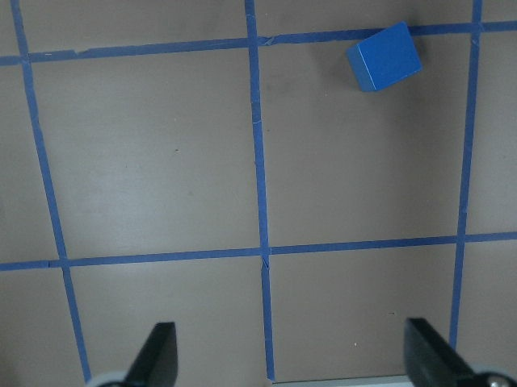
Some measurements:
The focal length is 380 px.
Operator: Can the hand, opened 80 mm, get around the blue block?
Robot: Yes.
